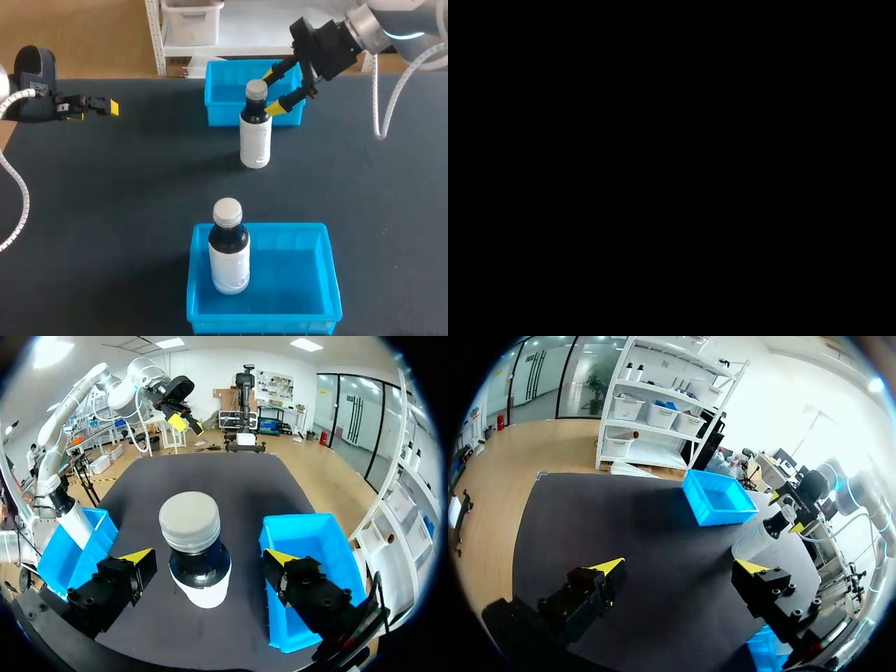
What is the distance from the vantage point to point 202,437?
3126 mm

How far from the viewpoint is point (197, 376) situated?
2.826 meters

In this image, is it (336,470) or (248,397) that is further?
(336,470)

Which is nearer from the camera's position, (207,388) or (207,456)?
(207,456)

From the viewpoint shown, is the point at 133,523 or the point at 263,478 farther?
the point at 263,478

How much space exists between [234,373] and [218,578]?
4280 mm

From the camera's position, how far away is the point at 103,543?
0.817ft

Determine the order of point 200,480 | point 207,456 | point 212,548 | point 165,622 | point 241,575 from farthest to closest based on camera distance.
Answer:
point 207,456 → point 200,480 → point 241,575 → point 165,622 → point 212,548

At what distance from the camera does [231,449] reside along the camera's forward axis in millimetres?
2329

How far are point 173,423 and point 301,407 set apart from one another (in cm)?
463.6

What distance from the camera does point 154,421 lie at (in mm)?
1761

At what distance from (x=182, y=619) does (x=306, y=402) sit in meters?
5.112

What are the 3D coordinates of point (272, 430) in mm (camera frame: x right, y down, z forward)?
(1474, -1850, 3411)

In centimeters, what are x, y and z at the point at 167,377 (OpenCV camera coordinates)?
(-14.1, -35.6, 30.2)

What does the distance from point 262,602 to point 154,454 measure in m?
2.848

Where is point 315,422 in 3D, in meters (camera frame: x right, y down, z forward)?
(3.161, -2.500, 3.444)

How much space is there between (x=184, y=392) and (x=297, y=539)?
0.455 meters

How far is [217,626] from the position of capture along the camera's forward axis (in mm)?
171

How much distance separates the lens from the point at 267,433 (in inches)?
132.32

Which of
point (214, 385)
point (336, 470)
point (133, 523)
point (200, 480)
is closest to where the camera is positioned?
point (133, 523)

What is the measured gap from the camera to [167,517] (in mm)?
91

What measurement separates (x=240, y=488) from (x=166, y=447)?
2728 mm

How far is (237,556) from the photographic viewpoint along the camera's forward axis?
27.5cm
